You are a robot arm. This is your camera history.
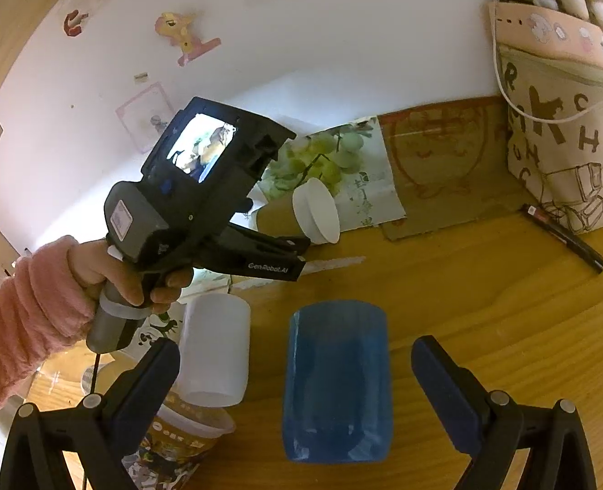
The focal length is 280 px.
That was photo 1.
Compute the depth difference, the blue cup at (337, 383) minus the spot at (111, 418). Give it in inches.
About 3.3 inches.
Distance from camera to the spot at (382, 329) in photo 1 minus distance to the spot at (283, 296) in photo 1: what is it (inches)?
About -4.5 inches.
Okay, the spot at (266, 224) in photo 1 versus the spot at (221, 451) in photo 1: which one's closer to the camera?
The spot at (221, 451) in photo 1.
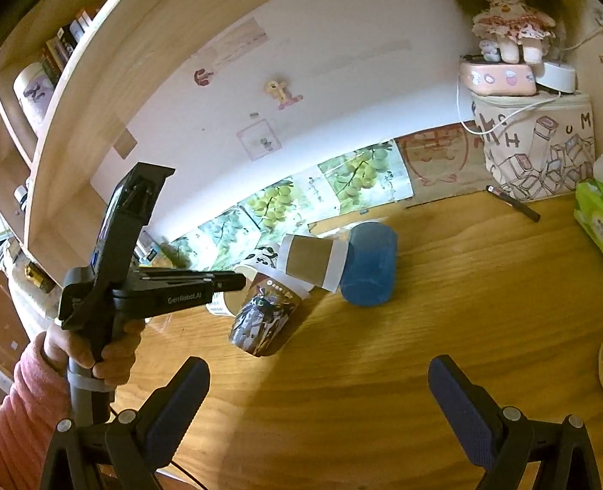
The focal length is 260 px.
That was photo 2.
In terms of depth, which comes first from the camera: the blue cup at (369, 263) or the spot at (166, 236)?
The blue cup at (369, 263).
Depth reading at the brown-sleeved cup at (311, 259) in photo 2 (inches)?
About 12.8 inches.
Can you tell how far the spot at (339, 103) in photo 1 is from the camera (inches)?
About 10.2 inches.
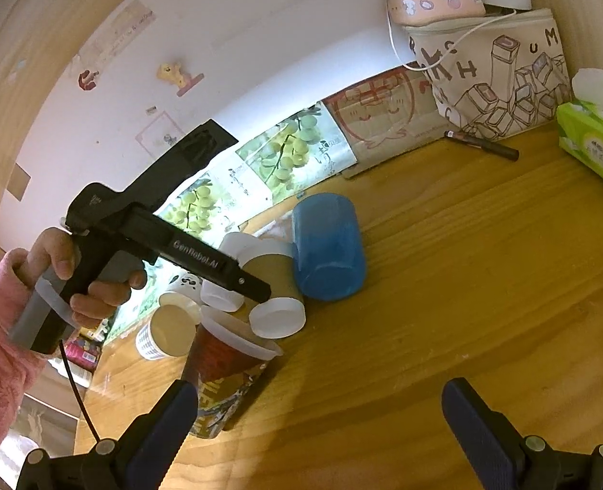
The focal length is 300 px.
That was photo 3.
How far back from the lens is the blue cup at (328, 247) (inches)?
About 10.2 inches.
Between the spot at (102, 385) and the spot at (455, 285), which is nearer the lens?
The spot at (455, 285).
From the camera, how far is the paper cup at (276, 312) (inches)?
About 9.9 inches.
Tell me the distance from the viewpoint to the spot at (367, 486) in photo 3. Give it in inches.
About 6.0 inches.
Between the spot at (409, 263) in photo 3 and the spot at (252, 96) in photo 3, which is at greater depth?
The spot at (252, 96) in photo 3.
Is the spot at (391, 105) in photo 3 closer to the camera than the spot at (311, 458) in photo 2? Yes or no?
No.
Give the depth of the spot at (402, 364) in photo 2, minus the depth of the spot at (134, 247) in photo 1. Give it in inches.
4.2 inches.
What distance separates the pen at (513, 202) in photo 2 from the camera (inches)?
About 11.7 inches.
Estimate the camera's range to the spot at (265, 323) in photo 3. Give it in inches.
About 10.0 inches.
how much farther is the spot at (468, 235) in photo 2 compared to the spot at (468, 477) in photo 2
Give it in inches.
About 7.8 inches.
